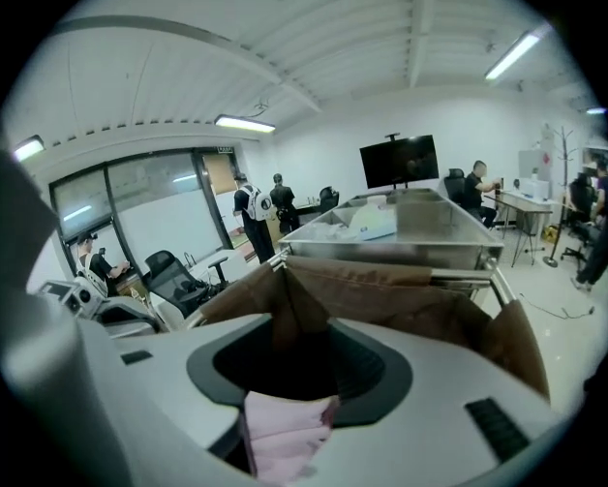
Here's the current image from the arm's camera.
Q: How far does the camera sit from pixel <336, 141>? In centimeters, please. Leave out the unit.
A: 252.3
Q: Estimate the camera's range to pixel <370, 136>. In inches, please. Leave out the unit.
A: 87.2
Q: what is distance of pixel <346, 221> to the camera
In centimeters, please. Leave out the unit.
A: 59.7
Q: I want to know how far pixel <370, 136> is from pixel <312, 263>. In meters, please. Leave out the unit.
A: 3.051
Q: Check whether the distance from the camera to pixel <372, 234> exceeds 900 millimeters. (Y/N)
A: N
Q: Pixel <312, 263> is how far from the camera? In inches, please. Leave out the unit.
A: 11.6
